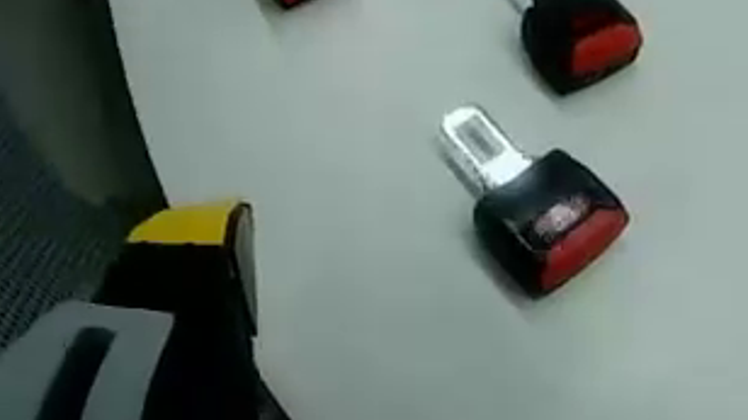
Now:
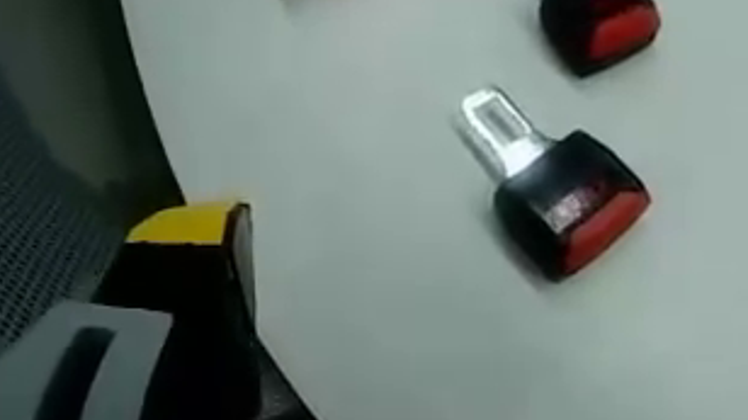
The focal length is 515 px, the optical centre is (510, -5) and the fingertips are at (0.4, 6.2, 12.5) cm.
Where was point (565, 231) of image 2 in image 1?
[543, 249]
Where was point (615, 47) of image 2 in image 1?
[596, 65]
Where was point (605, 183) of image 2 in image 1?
[584, 201]
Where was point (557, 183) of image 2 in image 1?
[535, 201]
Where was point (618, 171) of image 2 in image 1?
[596, 189]
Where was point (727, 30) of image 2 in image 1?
[712, 44]
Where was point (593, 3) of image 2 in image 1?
[574, 21]
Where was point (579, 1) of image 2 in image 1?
[560, 19]
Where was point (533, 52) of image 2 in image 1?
[513, 70]
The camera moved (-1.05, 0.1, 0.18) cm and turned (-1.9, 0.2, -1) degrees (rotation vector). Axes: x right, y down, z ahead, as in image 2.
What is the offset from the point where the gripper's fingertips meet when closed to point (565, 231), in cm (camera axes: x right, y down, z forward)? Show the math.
Same point in image 1: (543, 249)
Lens distortion: large, but it mostly cancels out here
With the camera's turn undone = (543, 249) rotated by (1.9, -0.2, 1) degrees = (536, 229)
Disparity in x = 536 - 565 = -29 px
Pixels from centre = 536 - 510 = 26 px
Depth = (focal length * move right - pixels from centre * move ahead) / disparity = (515 * (-1.05) - 26 * 0.18) / (-29) = (-540.75 - 4.68) / (-29) = -545.43 / (-29) = 18.8 cm
Right of the camera ~ 2.2 cm
Down from the camera ~ 9.3 cm
Offset = (right, down, depth) - fingertips = (2.2, 9.3, 18.8) - (0.4, 6.2, 12.5) = (1.8, 3.1, 6.3) cm
Would the fingertips close on that exact spot? no
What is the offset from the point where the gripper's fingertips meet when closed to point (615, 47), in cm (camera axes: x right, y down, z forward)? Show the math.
Same point in image 1: (596, 65)
Lens distortion: small
With the camera's turn undone = (596, 65) rotated by (1.9, -0.2, 1) degrees = (593, 49)
Disparity in x = 593 - 615 = -22 px
Pixels from centre = 593 - 510 = 83 px
Depth = (focal length * move right - pixels from centre * move ahead) / disparity = (515 * (-1.05) - 83 * 0.18) / (-22) = (-540.75 - 14.94) / (-22) = -555.69 / (-22) = 25.3 cm
Right of the camera = (x - centre x) * depth / focal length = (615 - 510) * 25.3 / 515 = 5.2 cm
Down from the camera = (y - centre y) * depth / focal length = (47 - (-5)) * 25.3 / 515 = 2.6 cm
Offset = (right, down, depth) - fingertips = (5.2, 2.6, 25.3) - (0.4, 6.2, 12.5) = (4.8, -3.6, 12.8) cm
Would the fingertips close on that exact spot? no
